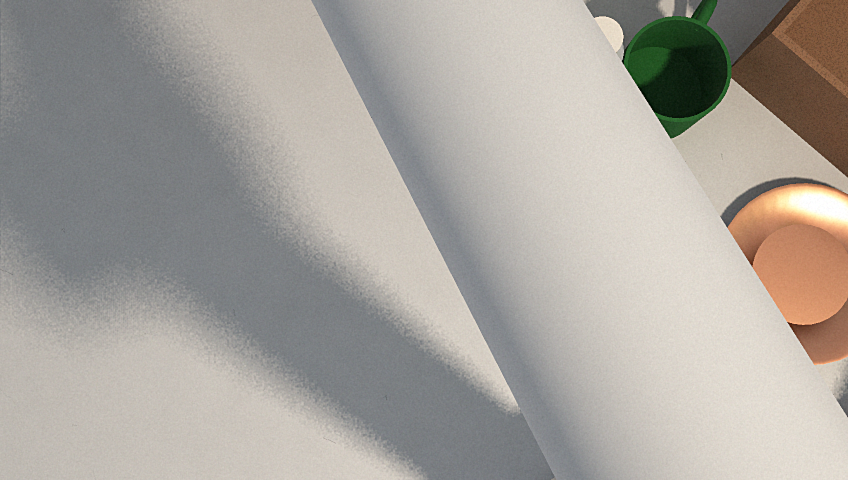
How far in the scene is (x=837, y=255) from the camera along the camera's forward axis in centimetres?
89.0

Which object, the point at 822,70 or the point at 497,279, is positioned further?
the point at 822,70

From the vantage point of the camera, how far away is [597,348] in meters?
0.273

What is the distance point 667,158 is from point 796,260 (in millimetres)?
639

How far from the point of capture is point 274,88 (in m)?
0.905

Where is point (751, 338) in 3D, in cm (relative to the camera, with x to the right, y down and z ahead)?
(8.2, 2.5, 27.1)

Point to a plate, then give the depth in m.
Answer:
[802, 261], 0.889 m

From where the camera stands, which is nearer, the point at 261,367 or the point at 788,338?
the point at 788,338

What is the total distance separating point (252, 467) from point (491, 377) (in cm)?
20.8

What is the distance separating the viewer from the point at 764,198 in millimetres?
883

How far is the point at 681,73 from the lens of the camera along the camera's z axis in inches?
35.53

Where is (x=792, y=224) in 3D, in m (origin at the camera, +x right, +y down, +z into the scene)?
(0.305, -0.013, 0.892)

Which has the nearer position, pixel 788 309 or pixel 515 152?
pixel 515 152

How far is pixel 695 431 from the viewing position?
0.259 meters

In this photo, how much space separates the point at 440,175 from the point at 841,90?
0.570 meters

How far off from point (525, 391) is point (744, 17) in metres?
0.703

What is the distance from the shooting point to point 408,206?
2.940 ft

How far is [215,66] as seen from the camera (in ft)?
2.973
